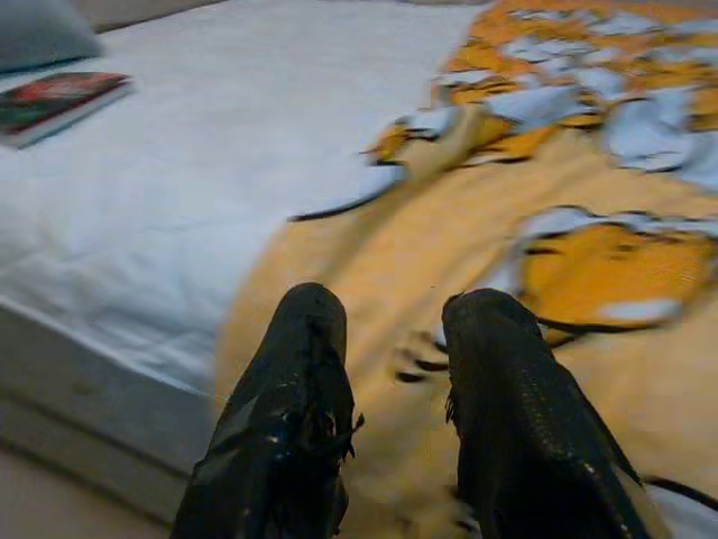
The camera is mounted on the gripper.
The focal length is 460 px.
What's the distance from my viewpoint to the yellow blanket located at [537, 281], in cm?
32.3
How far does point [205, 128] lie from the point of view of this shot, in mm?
559
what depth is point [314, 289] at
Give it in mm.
96
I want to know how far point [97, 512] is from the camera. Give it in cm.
80.7
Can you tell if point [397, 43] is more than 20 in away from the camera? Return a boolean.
True
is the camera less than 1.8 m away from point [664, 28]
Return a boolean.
True
